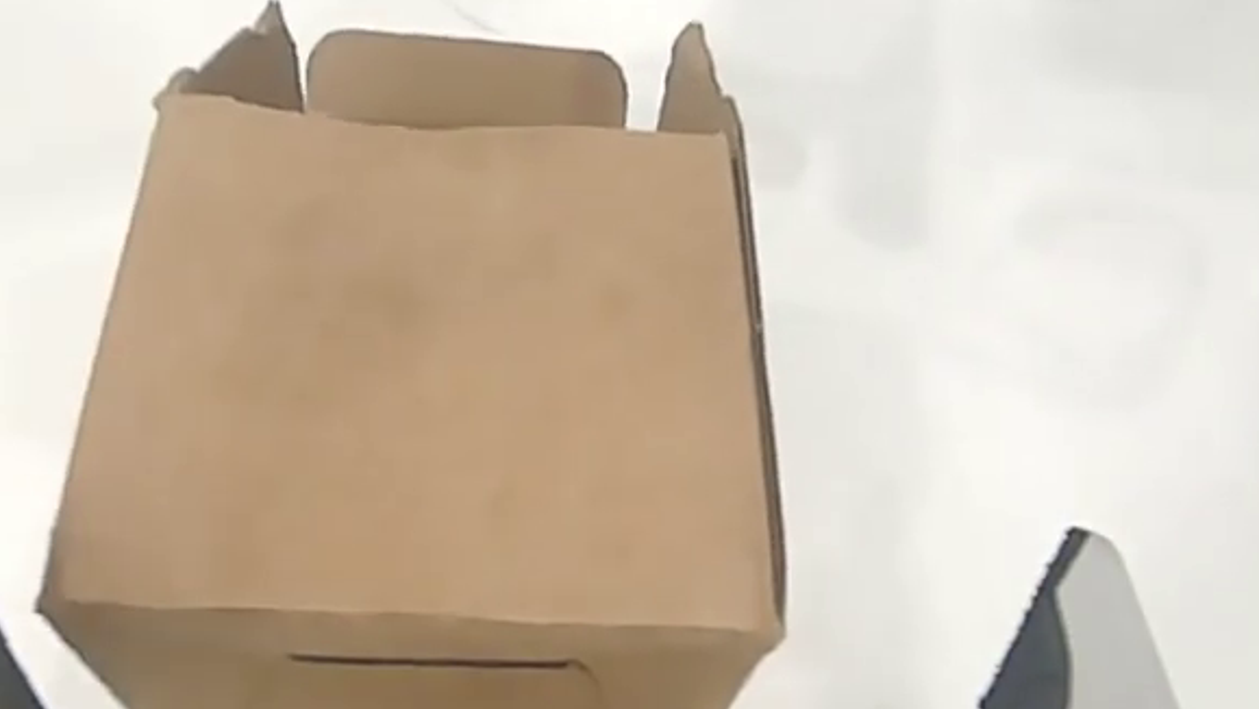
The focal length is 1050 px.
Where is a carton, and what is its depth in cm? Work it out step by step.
Pixel: (433, 394)
Edge pixels: (85, 396), (770, 417)
Apparent size = √((770 − 85)² + (417 − 396)²) = 685 px
Physical size ≈ 7.6 cm
Distance from the camera = focal length × physical size / apparent size = 1050 × 7.6 / 685 = 11.6 cm
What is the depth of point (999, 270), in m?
0.25
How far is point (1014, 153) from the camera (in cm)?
26.6
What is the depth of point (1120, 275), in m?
0.25
